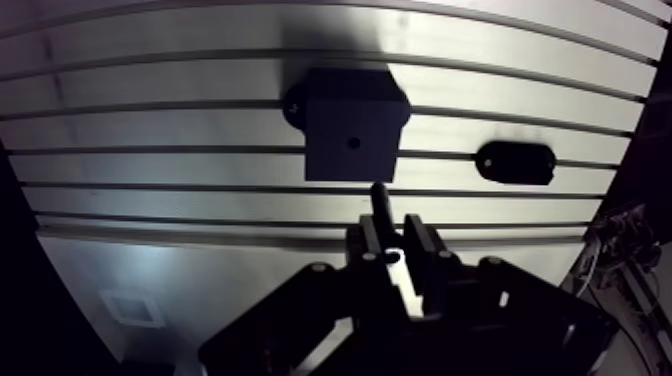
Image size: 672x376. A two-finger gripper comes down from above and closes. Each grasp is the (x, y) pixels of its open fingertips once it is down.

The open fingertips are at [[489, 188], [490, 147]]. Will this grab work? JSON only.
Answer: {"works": false, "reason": "slips"}

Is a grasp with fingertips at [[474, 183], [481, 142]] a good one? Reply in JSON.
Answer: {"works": false, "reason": "slips"}

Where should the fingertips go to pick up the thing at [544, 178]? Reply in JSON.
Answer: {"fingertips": [[511, 187], [519, 130]]}

